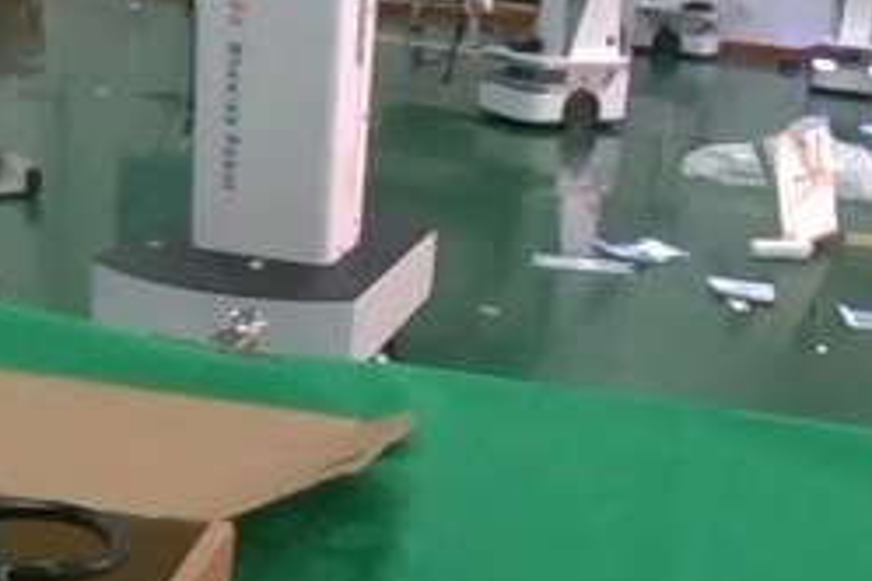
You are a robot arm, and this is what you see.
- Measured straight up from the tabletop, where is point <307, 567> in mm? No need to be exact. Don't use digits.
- zero millimetres
